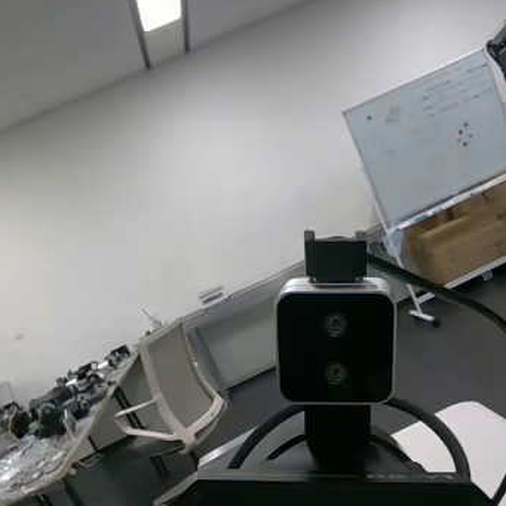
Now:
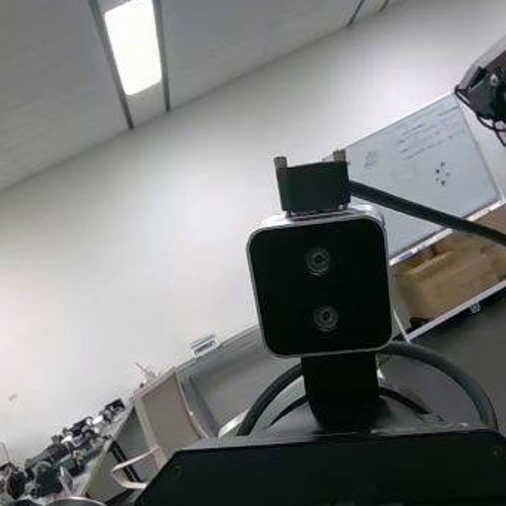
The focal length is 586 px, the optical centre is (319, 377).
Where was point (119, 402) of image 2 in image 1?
[125, 349]
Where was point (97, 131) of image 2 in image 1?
[113, 68]
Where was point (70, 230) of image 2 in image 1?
[82, 171]
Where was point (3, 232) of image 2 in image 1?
[14, 168]
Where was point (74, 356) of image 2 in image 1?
[82, 300]
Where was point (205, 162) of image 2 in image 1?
[222, 108]
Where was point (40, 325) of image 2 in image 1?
[49, 266]
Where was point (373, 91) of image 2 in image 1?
[400, 42]
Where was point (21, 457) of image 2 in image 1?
[26, 397]
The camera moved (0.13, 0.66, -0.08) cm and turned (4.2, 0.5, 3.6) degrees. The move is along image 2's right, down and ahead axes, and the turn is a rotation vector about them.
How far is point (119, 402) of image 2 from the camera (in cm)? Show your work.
In image 1: (125, 349)
Lens distortion: small
With the camera's turn undone = (125, 349) rotated by (-4.2, -0.5, -3.6) degrees = (119, 404)
Disparity in y = 404 - 402 = 2 px, too small to triangulate
Depth by eye ≈ 468.6 cm
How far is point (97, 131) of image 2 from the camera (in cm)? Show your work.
In image 1: (113, 68)
Lens distortion: small
With the camera's turn undone = (113, 68) rotated by (-4.2, -0.5, -3.6) degrees = (97, 133)
Disparity in y = 133 - 131 = 2 px, too small to triangulate
Depth by eye ≈ 439.2 cm
